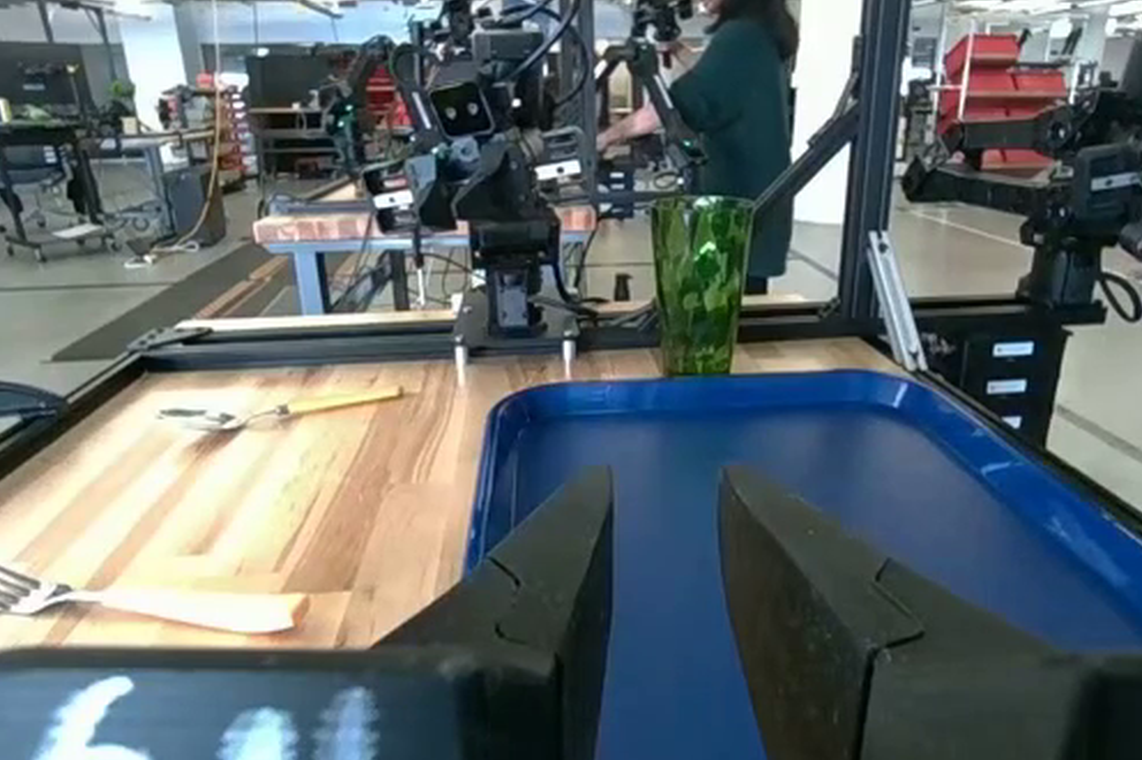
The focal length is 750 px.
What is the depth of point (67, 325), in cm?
381.4
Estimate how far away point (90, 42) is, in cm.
474.0
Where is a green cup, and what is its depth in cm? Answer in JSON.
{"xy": [701, 224], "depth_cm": 64.7}
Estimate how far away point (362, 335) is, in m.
0.795
